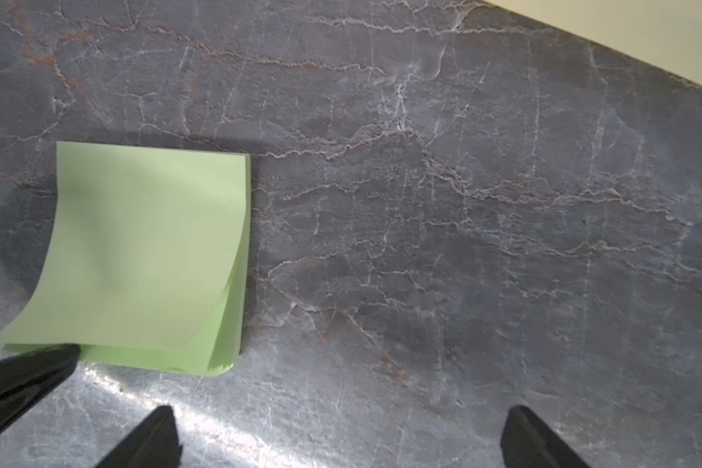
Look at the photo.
<question>Is the gripper's aim off the green page at (140, 290) by no more than 2 in? Write 1 for yes and 0 for no.</question>
<answer>0</answer>
<question>how much further forward from the fingertips to the green page at (140, 290)</question>
<answer>Estimated 2.4 in.</answer>
